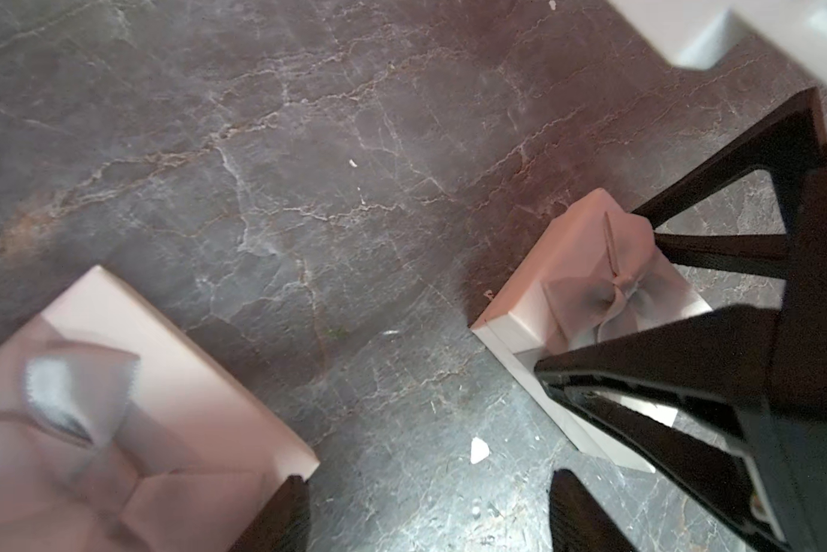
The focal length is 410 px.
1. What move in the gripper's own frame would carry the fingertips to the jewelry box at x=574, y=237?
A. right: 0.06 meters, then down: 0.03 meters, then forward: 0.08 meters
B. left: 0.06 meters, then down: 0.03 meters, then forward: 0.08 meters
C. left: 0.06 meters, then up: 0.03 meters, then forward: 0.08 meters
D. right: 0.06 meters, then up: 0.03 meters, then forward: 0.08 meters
D
